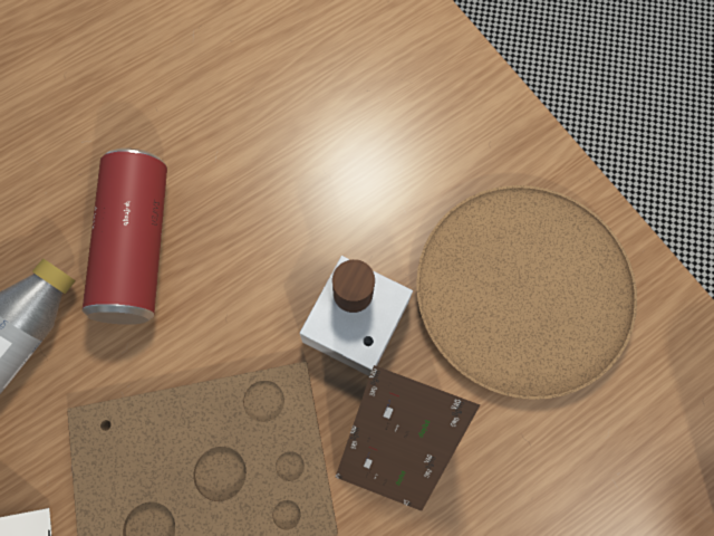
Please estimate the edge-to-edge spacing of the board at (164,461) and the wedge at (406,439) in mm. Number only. 5
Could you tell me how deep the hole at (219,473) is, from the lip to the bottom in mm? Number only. 6
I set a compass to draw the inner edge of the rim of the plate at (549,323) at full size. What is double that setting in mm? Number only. 175
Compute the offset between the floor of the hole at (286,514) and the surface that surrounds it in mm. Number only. 5
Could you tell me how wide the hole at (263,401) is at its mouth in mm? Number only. 32
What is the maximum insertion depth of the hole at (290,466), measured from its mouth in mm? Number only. 4
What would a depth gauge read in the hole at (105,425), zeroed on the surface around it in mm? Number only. 9
